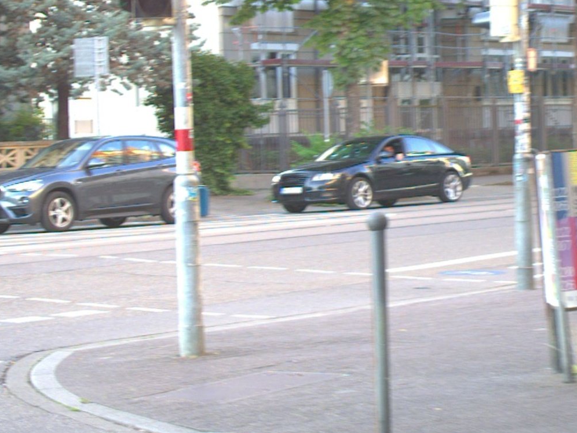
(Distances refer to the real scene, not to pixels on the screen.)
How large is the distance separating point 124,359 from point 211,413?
3036 mm

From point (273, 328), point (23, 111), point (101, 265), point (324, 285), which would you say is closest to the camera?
point (273, 328)

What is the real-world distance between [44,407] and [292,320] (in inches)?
213

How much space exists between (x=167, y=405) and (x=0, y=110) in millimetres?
33609

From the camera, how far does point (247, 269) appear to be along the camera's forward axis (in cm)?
2245

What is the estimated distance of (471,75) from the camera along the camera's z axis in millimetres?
65391

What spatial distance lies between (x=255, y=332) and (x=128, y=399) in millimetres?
3800

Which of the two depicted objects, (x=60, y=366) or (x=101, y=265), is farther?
(x=101, y=265)

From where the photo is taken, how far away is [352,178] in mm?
37640

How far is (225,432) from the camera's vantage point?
33.3ft

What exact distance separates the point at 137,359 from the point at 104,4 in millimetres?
30028

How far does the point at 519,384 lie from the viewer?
1134cm

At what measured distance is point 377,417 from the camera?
10.1 metres

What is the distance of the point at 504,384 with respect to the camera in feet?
37.5

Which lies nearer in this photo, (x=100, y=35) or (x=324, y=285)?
(x=324, y=285)

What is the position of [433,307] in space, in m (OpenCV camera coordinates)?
(1.28, 0.79, 17.43)

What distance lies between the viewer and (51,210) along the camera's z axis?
32389 mm

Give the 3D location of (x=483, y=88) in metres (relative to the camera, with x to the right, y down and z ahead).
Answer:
(6.44, -4.19, 65.49)

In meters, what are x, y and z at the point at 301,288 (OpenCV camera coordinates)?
(0.13, 0.73, 20.06)

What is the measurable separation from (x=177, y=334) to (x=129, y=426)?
16.6 feet

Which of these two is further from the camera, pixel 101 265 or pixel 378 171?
pixel 378 171

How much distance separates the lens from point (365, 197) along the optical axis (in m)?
37.8

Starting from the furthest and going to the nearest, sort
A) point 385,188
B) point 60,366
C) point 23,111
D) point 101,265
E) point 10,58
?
point 23,111
point 10,58
point 385,188
point 101,265
point 60,366
